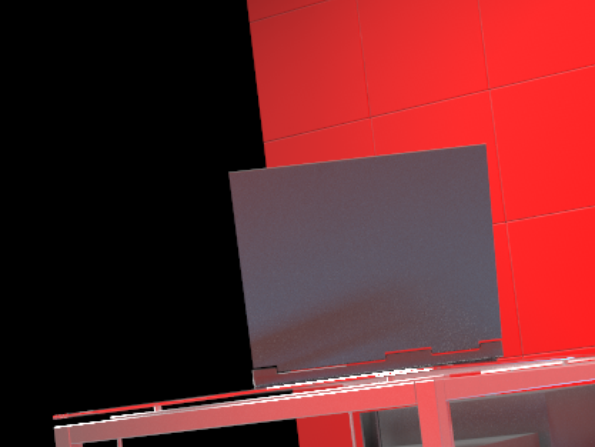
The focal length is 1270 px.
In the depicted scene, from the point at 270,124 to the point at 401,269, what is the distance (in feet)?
11.8

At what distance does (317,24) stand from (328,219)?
11.7 ft

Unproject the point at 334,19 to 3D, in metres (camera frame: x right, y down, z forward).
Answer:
(0.15, -0.80, 5.11)

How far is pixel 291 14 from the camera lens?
5.21m

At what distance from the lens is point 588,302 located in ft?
14.8

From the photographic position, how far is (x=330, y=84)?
510cm

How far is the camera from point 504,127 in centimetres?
472

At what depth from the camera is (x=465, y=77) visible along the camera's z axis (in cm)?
481

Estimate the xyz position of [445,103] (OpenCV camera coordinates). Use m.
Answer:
(0.56, -0.45, 4.84)

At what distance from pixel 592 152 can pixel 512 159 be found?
303 millimetres

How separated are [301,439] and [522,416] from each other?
9.70 ft

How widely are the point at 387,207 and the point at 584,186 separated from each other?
303cm

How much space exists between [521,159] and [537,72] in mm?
320

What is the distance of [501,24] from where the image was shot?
4.76m

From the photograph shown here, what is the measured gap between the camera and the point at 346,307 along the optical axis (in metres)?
1.68

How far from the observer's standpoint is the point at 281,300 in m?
1.68

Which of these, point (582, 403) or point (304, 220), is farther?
point (582, 403)

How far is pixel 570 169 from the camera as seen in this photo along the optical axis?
4.58 metres

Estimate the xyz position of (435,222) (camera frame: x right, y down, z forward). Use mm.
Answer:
(183, -2, 1669)
